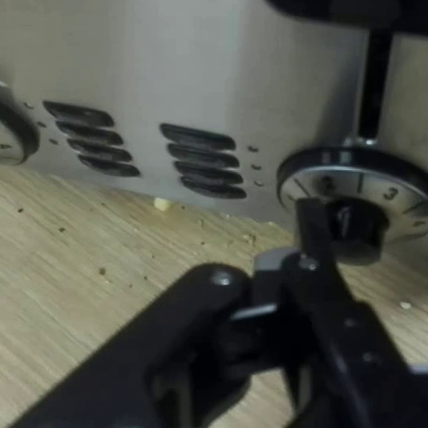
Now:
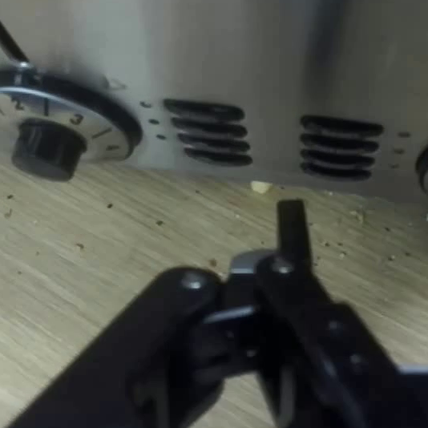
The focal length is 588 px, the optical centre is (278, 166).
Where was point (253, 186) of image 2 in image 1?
[156, 203]
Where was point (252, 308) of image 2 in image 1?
on the gripper
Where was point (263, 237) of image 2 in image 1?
[155, 251]
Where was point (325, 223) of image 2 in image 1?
[216, 244]
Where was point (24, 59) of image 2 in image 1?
out of view
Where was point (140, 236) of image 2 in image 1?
[42, 241]
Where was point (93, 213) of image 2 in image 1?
[4, 216]
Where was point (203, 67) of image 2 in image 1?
[61, 68]
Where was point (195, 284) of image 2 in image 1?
on the gripper
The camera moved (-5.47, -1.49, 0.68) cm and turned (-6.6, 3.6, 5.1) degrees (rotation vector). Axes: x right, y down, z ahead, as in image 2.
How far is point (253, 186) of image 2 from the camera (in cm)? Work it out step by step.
In image 1: (156, 203)
Lens distortion: small
Corrected for the turn = (156, 203) rotated by (6.6, -3.6, -5.1) degrees = (118, 148)
Shift in x = 118 − 253 = -135 px
Pixels from centre = 118 − 278 = -160 px
Depth = (focal length × move right − pixels from centre × move ahead) / shift = (588 × (-5.47) − (-160) × 0.68) / (-135) = (-3216.36 − (-108.8)) / (-135) = -3107.56 / (-135) = 23.0 cm
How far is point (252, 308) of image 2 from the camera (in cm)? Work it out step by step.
In image 1: it moves with the camera, so can't triangulate
Depth ≈ 11.8 cm
